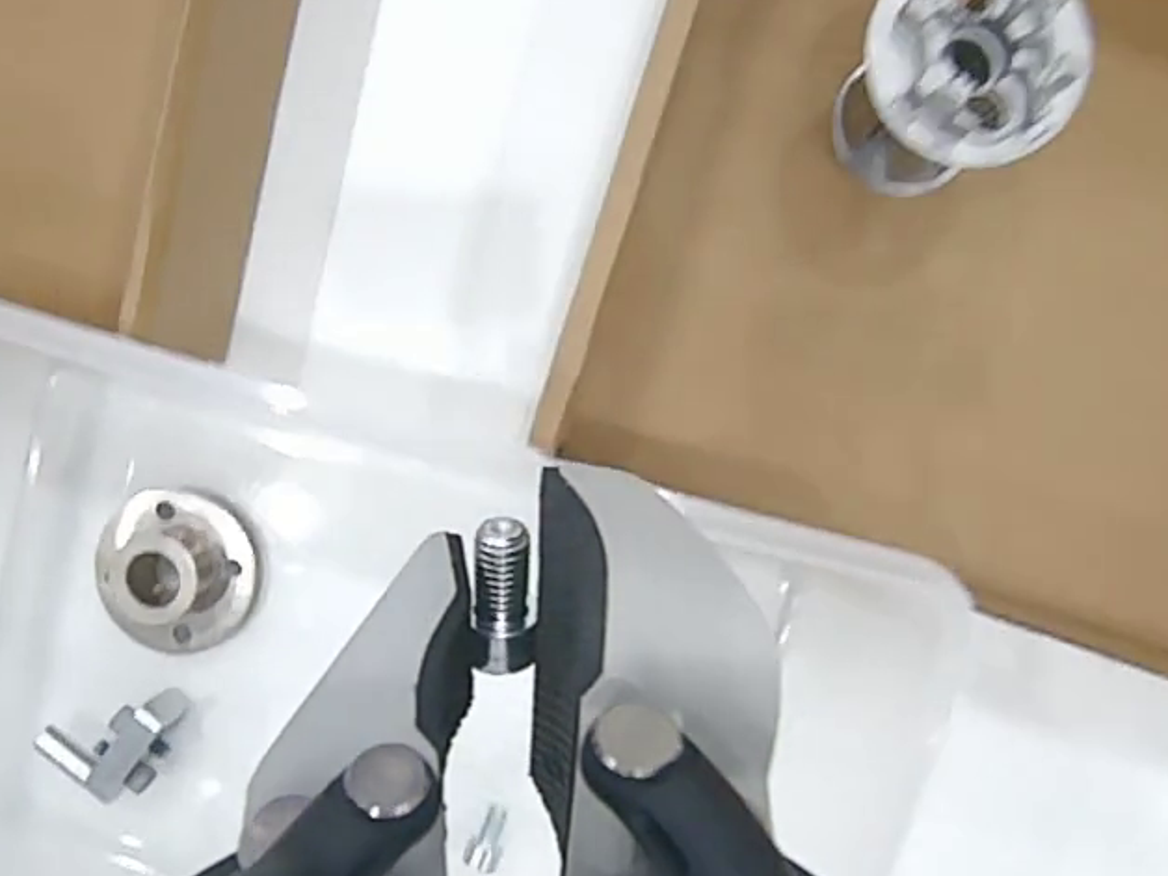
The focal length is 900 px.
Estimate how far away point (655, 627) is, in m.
0.098
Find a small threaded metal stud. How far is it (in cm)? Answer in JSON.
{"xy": [501, 596], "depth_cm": 11.9}
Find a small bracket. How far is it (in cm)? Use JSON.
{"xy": [119, 746], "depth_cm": 29.2}
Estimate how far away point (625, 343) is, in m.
0.288
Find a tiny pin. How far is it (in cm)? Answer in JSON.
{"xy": [486, 826], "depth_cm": 31.7}
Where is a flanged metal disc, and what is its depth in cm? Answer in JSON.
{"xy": [175, 571], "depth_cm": 29.9}
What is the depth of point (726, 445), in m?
0.291
